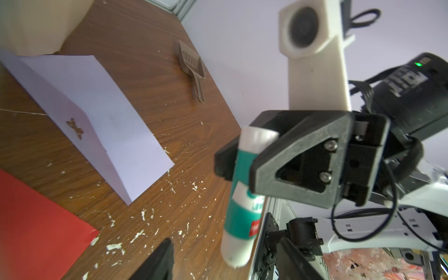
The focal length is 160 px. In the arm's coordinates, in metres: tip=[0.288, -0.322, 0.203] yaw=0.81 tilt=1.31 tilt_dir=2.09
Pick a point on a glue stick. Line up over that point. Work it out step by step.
Glue stick: at (243, 208)
Going straight down, the gripper lands at: (112, 269)
Gap right in the image ~ -0.002 m
Gap up in the image ~ 0.013 m
Image right, in the arm's axes = (cos(yaw), sin(yaw)) = (cos(0.81), sin(0.81)) = (0.689, 0.724)
Image up, in the arm's axes = (-sin(yaw), cos(yaw)) = (-0.724, 0.689)
Move = gap right * image right + gap up * image up = -0.002 * (0.689, 0.724) + 0.013 * (-0.724, 0.689) = (-0.011, 0.008) m
New position = tip + move = (0.288, -0.322) + (-0.011, 0.008) = (0.277, -0.314) m
Distance to move = sqrt((-0.011)**2 + 0.008**2) = 0.014 m
Lined up before moving (within 0.02 m)? 0.014 < 0.02, so yes
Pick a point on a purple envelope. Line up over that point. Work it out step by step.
Purple envelope: at (97, 121)
Going straight down, the gripper lands at: (112, 269)
Gap right in the image ~ -0.096 m
Gap up in the image ~ 0.162 m
Image right, in the arm's axes = (cos(yaw), sin(yaw)) = (cos(0.81), sin(0.81)) = (0.689, 0.724)
Image up, in the arm's axes = (-sin(yaw), cos(yaw)) = (-0.724, 0.689)
Move = gap right * image right + gap up * image up = -0.096 * (0.689, 0.724) + 0.162 * (-0.724, 0.689) = (-0.183, 0.042) m
New position = tip + move = (0.288, -0.322) + (-0.183, 0.042) = (0.105, -0.280) m
Distance to move = sqrt((-0.183)**2 + 0.042**2) = 0.188 m
Lined up before moving (within 0.02 m)? 0.188 >= 0.02, so no
